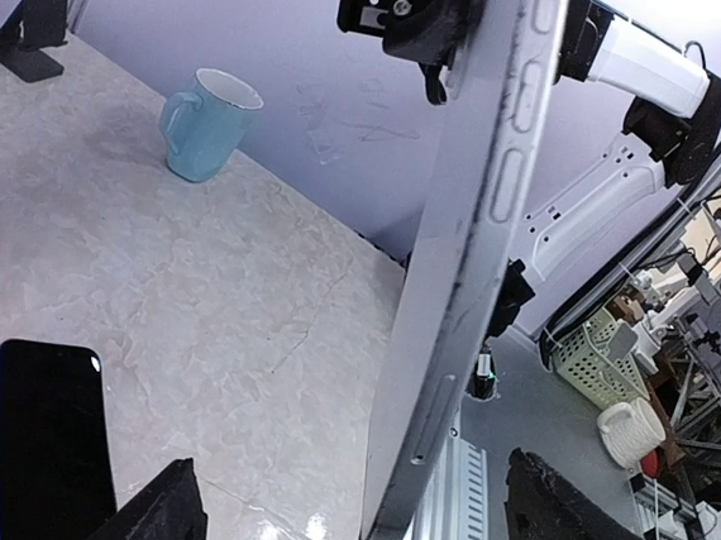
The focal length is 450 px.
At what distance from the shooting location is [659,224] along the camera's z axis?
604 millimetres

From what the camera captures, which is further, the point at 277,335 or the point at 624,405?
the point at 624,405

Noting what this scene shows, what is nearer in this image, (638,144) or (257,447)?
(257,447)

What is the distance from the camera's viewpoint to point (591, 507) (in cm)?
6.7

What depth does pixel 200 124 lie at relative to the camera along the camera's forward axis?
16.37 inches

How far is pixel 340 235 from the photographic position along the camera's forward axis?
59.8cm

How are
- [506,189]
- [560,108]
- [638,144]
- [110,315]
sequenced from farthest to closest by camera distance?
[560,108]
[638,144]
[110,315]
[506,189]

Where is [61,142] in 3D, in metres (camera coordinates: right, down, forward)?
(-0.307, -0.130, 0.375)

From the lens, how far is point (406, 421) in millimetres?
82

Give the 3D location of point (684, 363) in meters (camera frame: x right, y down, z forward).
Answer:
(2.736, 0.799, 3.027)

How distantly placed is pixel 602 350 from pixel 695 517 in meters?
0.42

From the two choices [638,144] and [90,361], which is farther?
[638,144]

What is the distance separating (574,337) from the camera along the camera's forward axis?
0.70 metres

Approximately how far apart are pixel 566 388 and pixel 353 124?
55.5 cm

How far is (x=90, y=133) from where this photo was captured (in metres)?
0.42

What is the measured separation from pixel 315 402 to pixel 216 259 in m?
0.16

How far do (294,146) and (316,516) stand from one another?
0.53 meters

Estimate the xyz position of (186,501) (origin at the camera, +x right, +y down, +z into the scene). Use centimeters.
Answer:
(-3.9, 5.2, 8.6)

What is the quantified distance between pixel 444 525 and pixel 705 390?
370.0 centimetres

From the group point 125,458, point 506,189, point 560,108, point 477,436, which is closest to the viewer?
point 506,189

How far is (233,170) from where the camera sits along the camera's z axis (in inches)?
21.50

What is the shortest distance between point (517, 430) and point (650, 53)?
0.45 m

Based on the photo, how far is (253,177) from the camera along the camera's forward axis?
1.849 ft
